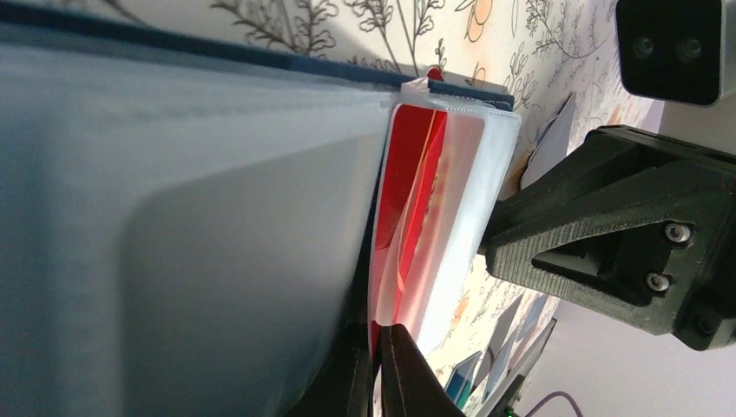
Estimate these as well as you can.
[request] How far from the camera would you say pixel (325, 374) is?
[reply] 6.6 cm
[request] What's the distance from my viewpoint to pixel (386, 78)?
[reply] 7.9 cm
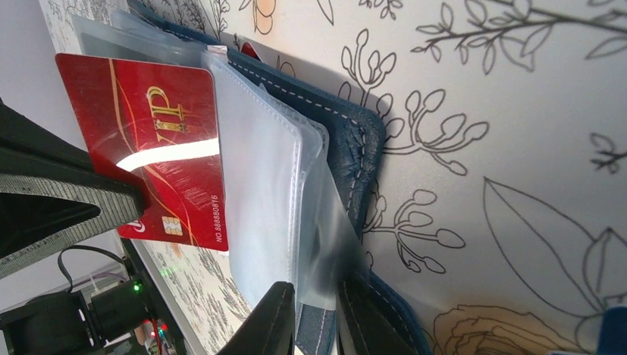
[request] How far from the camera would you say pixel (270, 251) is?
[reply] 10.4 cm
[request] What's the distance from my viewpoint to pixel (227, 84)?
[reply] 9.9 cm
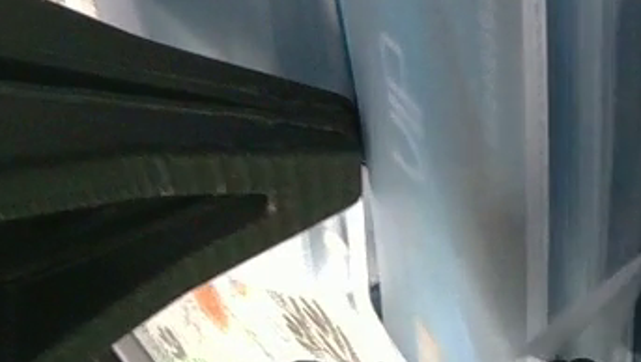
[request] How far from the camera would you say pixel (137, 239) is?
[reply] 13.6 cm
[request] What's the distance from my viewpoint to pixel (284, 25)?
[reply] 12.8 cm
